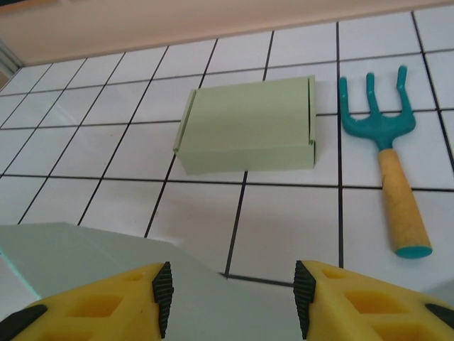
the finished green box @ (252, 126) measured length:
6.0 in
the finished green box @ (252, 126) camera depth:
11.8 in
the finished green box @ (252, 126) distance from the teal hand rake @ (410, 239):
6.9 in
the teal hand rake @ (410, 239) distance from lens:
8.4 in
